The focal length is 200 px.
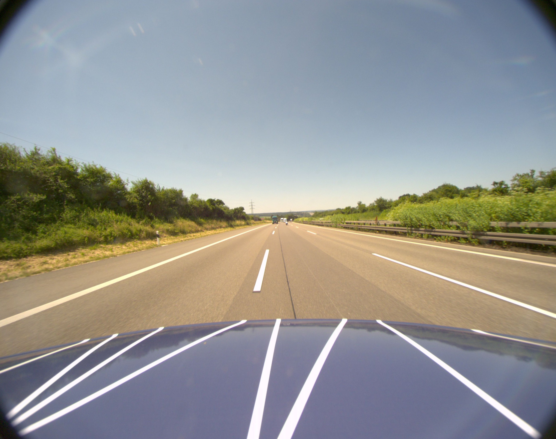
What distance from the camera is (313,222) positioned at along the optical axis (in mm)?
47367

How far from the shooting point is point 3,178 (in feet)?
39.5

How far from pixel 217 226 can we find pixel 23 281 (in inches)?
1232

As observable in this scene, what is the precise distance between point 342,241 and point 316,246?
272 centimetres

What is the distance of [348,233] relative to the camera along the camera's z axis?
20732 millimetres

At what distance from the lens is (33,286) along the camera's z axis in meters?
5.61

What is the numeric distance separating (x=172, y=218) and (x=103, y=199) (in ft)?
29.8

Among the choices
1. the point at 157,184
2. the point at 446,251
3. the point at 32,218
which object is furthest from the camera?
the point at 157,184

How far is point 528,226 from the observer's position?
6937mm

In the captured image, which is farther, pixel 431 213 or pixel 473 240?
pixel 431 213

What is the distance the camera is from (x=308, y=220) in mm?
57947

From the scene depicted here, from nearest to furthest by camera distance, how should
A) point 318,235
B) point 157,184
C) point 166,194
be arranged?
1. point 318,235
2. point 157,184
3. point 166,194

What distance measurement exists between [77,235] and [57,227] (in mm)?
977

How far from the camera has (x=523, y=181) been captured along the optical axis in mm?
26617

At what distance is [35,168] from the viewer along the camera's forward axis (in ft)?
42.3

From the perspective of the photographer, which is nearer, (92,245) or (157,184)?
(92,245)

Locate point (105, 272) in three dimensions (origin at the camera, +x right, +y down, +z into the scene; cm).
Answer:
(-623, 183, 700)

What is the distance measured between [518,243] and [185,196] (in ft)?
111

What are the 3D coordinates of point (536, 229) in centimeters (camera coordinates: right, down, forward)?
(886, 27, 672)

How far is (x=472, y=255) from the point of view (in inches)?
307

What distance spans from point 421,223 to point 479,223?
3318mm

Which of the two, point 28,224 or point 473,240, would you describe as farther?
point 28,224

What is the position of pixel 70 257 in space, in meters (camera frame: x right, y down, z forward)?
(-10.71, 1.87, 10.04)
